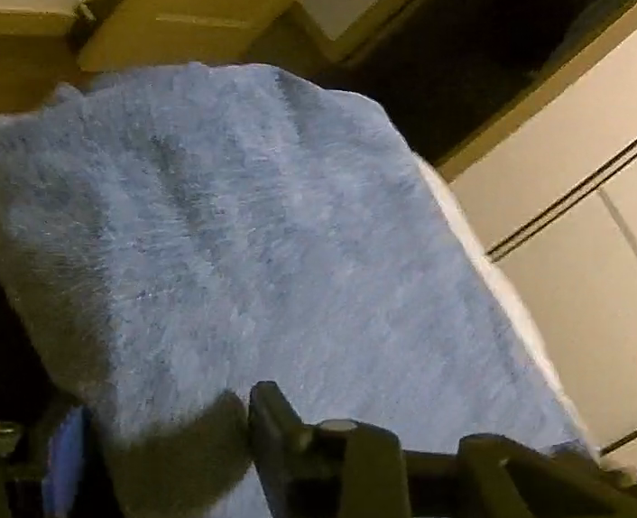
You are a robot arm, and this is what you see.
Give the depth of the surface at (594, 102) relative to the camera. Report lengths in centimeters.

That's 188.2 cm.

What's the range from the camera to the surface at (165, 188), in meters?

The camera is 0.166 m from the surface at (165, 188).

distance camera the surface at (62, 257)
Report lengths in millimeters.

141 mm from the camera.

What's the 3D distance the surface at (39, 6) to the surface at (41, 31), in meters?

Just about 0.073 m.

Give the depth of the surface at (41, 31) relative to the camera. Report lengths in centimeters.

It's about 158.4 cm away.

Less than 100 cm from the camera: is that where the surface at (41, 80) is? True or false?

False.

